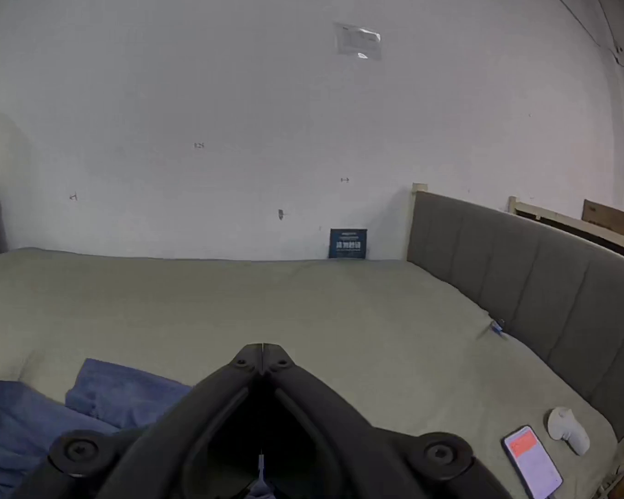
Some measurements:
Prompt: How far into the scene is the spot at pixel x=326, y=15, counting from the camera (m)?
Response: 0.843 meters, roughly.

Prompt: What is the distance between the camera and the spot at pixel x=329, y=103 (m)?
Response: Its depth is about 0.986 meters.

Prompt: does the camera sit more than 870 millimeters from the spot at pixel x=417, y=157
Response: Yes.

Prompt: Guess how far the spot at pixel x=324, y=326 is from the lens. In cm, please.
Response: 64.4 centimeters, roughly.

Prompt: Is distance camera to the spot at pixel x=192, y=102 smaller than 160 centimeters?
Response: Yes.

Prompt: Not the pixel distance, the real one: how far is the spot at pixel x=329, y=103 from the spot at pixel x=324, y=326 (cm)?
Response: Estimated: 86.9 centimeters.

